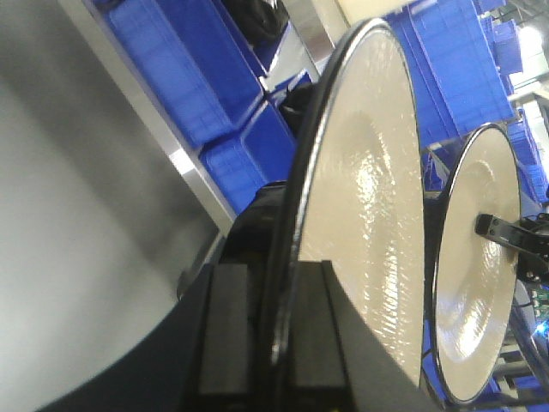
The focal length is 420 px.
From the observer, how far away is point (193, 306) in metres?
0.094

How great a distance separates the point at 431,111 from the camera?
1329 millimetres

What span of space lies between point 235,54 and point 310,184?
50.78 inches

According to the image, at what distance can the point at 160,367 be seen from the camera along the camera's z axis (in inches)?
2.86

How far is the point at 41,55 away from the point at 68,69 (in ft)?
0.302

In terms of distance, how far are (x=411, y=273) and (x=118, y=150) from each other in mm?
1412

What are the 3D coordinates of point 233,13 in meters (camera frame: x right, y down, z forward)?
(-0.110, -0.581, 1.447)

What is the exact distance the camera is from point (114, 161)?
4.828 feet

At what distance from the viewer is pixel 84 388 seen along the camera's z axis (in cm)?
6.7

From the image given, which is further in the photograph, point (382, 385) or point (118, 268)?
point (118, 268)

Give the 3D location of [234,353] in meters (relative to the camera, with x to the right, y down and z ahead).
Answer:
(-0.006, 0.032, 0.081)

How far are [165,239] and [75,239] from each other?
0.357 meters

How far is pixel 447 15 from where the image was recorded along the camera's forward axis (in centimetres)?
120.0

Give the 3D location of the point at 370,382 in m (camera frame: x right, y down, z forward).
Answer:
(0.018, 0.034, 0.072)

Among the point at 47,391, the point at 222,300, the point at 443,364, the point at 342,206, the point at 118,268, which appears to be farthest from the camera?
the point at 118,268

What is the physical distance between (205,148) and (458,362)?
0.918m

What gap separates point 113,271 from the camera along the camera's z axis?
1.321 meters

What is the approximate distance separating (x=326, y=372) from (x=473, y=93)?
138.7cm

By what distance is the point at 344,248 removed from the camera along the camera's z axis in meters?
0.189

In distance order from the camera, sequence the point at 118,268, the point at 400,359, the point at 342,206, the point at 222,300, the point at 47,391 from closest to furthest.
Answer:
1. the point at 222,300
2. the point at 342,206
3. the point at 400,359
4. the point at 47,391
5. the point at 118,268

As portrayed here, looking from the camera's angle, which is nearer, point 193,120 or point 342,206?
point 342,206

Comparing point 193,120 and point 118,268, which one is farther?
point 118,268

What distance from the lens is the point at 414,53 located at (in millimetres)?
1258
